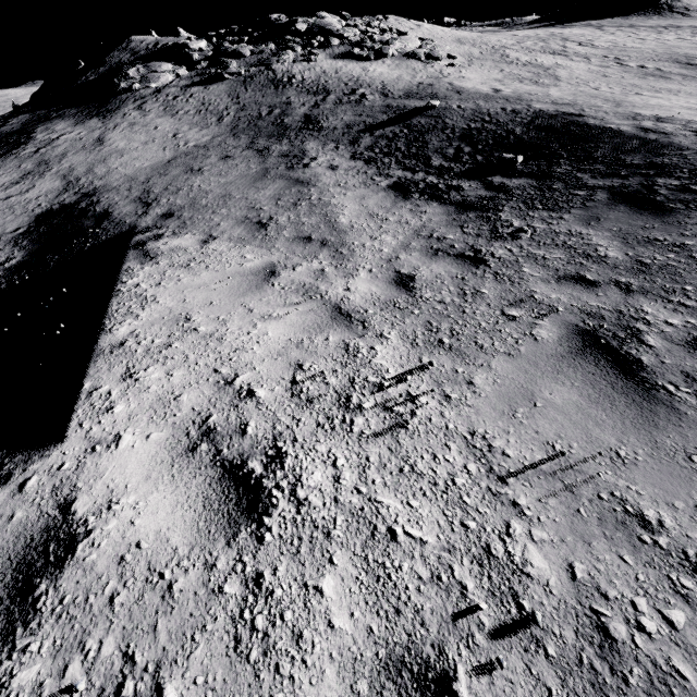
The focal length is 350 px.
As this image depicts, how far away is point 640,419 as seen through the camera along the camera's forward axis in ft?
8.00

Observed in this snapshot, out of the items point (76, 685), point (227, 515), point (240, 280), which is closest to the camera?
point (76, 685)

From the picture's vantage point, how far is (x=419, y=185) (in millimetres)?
7617

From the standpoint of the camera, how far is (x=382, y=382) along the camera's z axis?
2977mm

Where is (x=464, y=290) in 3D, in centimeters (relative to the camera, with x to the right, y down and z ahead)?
(139, -70, 419)

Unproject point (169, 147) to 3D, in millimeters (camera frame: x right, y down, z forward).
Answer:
(-6281, -7045, 12219)

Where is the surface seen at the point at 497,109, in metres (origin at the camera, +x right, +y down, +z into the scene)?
(4.70, -7.56, 11.02)

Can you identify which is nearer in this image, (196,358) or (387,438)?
(387,438)

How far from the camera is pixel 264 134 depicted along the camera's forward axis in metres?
12.3

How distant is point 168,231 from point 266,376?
231 inches

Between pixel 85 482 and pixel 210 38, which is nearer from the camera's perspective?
pixel 85 482

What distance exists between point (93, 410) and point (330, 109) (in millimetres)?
14378

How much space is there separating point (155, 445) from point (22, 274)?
7.92m

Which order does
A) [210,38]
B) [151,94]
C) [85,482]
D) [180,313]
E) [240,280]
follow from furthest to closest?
[210,38] > [151,94] > [240,280] > [180,313] > [85,482]

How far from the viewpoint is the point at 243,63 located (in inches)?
714

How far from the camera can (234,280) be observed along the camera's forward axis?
482 centimetres

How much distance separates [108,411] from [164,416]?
1.49 ft

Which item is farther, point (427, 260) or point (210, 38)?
point (210, 38)

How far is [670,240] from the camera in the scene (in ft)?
14.3

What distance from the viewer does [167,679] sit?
4.78 ft

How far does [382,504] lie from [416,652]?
2.26 feet

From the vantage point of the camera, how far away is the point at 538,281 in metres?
4.11

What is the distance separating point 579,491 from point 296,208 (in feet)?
22.1
